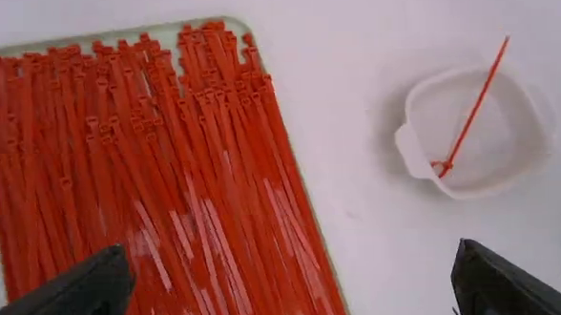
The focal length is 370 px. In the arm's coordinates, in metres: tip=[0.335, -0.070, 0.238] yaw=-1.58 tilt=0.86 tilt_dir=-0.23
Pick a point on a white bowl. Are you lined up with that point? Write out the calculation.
White bowl: at (521, 171)
Where the gripper would land if it went straight down: (216, 271)
Offset right in the image ≈ 0.345 m
Offset up in the image ≈ 0.109 m
Image right, in the arm's axes = (cos(yaw), sin(yaw)) = (cos(-1.58), sin(-1.58)) = (-0.009, -1.000)
Image up, in the arm's axes = (-sin(yaw), cos(yaw)) = (1.000, -0.009)
Move = offset right × image right + offset up × image up = 0.345 × (-0.009, -1.000) + 0.109 × (1.000, -0.009) = (0.106, -0.346) m
New position = tip + move = (0.335, -0.070) + (0.106, -0.346) = (0.441, -0.416) m
Length of the move = √(0.106² + (-0.346)²) = 0.362 m
Lined up (within 0.02 m)? 0.362 ≥ 0.02, so no
